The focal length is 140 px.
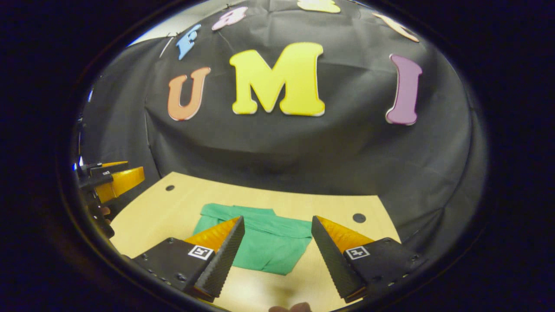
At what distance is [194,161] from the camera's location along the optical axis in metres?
0.671

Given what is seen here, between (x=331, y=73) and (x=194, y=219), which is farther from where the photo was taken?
(x=194, y=219)

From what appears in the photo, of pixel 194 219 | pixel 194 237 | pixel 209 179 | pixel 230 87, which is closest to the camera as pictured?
pixel 194 237

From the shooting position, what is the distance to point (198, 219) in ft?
1.252

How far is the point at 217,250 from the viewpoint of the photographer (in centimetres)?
7.3

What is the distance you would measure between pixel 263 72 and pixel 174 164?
832 mm

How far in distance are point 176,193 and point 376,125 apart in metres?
0.875

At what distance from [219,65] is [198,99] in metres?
0.202

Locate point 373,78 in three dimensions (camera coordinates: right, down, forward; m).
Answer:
(0.304, -0.298, 0.287)

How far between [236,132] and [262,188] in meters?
0.314

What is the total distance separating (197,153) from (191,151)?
4.5 centimetres

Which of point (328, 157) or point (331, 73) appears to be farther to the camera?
point (328, 157)

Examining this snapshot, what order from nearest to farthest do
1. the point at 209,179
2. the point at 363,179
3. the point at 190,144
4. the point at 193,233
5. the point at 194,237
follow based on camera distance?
the point at 194,237 → the point at 193,233 → the point at 363,179 → the point at 190,144 → the point at 209,179

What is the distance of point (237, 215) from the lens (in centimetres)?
42.3

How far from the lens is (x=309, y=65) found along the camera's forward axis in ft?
1.110

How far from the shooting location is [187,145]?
626 millimetres

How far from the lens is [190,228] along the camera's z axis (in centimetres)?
33.7

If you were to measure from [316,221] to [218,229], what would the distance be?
10.3cm

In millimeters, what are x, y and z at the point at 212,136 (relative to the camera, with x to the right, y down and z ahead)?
(-296, -120, 560)

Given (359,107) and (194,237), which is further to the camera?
(359,107)

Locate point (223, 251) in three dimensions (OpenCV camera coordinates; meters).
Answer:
(-0.040, 0.075, 0.073)

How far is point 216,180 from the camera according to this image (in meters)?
0.697

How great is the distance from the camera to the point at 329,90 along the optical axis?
0.362 metres
